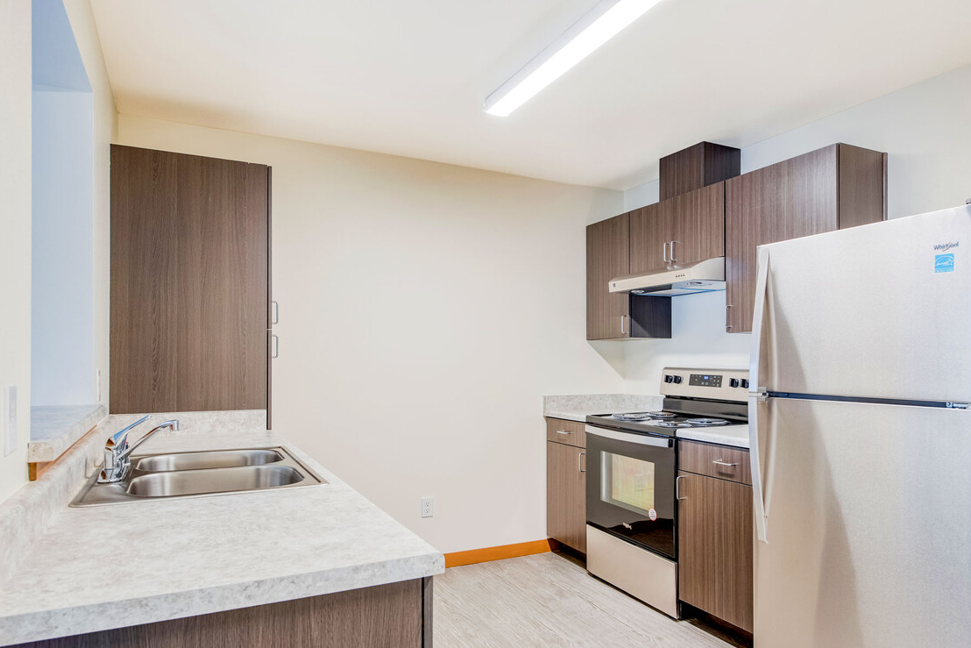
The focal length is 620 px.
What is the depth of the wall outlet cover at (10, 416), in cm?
107.8
